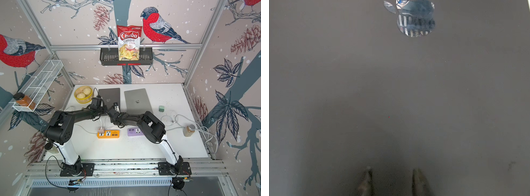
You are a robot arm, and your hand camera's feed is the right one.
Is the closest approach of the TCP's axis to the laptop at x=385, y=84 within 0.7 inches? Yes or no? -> No
